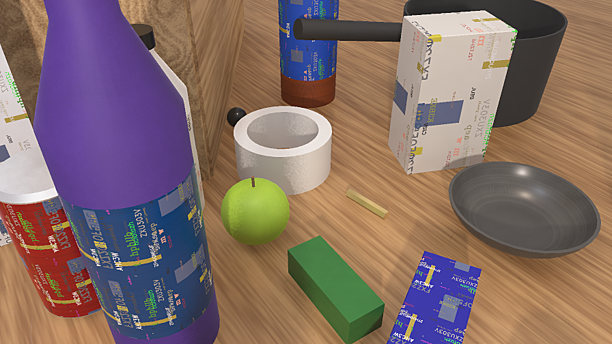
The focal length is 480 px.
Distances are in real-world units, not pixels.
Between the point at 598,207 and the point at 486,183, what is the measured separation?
112 mm

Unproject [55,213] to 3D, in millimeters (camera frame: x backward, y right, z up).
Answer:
(-311, -162, -27)

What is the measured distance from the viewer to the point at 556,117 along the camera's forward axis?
62.7 cm

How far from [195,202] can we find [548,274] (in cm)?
30.6

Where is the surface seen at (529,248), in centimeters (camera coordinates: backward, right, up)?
(-42.8, 19.9, -6.8)

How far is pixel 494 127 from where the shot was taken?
0.605 m

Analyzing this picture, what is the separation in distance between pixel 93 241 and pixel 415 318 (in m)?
0.210

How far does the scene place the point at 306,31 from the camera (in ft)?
1.637

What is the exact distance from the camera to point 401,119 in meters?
0.518

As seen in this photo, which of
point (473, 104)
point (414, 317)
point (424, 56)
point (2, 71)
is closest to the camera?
point (414, 317)

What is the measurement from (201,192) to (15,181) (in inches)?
6.97

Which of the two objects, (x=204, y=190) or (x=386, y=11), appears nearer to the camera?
(x=204, y=190)

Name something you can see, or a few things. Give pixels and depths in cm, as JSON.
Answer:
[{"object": "box", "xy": [448, 89], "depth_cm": 47.0}, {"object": "block", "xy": [335, 289], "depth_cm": 36.0}, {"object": "ball", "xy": [235, 115], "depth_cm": 58.7}]

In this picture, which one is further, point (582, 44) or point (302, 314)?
point (582, 44)

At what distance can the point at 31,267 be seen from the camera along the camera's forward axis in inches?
13.29

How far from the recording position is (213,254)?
42.7cm

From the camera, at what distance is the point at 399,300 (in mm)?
386

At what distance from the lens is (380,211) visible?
0.462m
